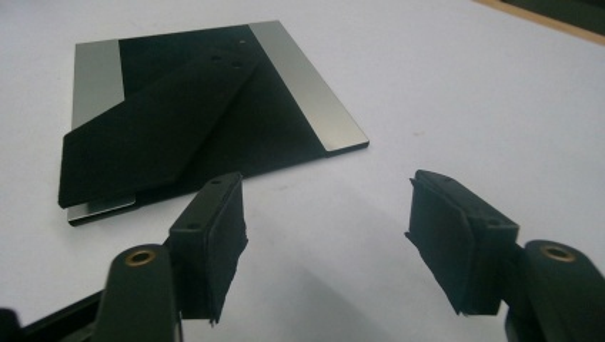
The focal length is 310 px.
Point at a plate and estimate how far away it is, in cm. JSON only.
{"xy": [207, 116], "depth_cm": 18.4}
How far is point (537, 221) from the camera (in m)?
0.165
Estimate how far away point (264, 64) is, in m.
0.234
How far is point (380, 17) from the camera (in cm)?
30.3
